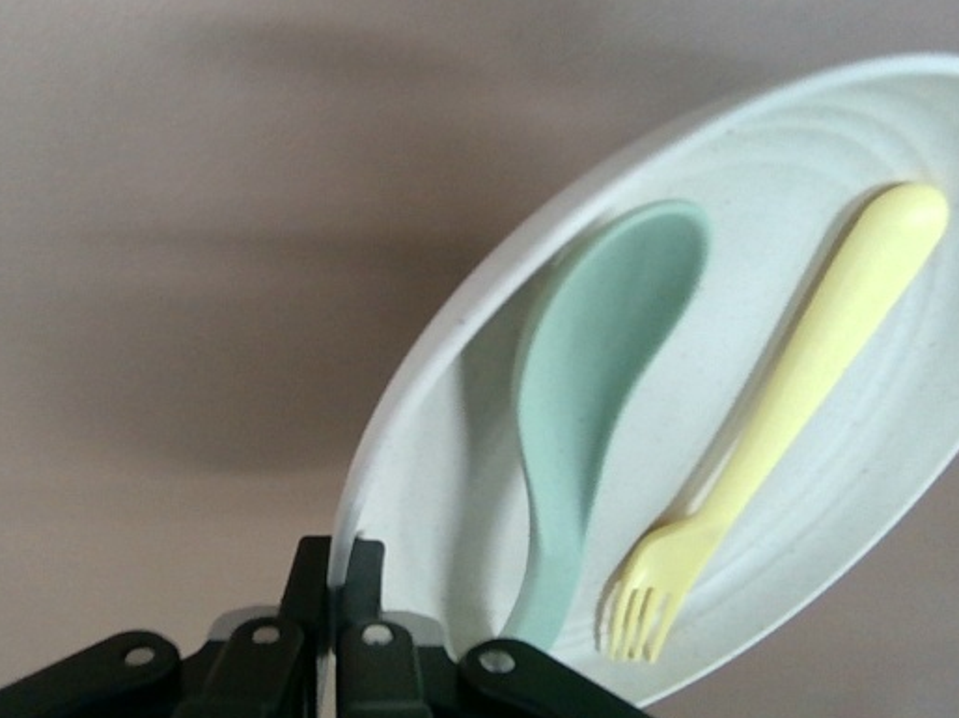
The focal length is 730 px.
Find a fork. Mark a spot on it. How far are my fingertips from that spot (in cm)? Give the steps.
Where the fingertips would meet: at (339, 607), depth ~ 16.4 cm
Fork: at (780, 420), depth ~ 18.5 cm
Ahead = object depth - fingertip depth = 18.5 - 16.4 = 2.1 cm
Right of the fingertips ~ 11.2 cm
Down from the fingertips ~ -4.0 cm
Distance = sqrt(ahead**2 + right**2 + down**2) = sqrt(2.1**2 + 11.2**2 + (-4.0)**2) = 12.1 cm
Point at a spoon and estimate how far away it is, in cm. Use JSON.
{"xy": [583, 381], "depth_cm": 14.5}
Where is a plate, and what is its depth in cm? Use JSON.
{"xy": [752, 215], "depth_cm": 14.9}
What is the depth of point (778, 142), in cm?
13.8
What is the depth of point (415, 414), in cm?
14.5
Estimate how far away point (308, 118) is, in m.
0.27
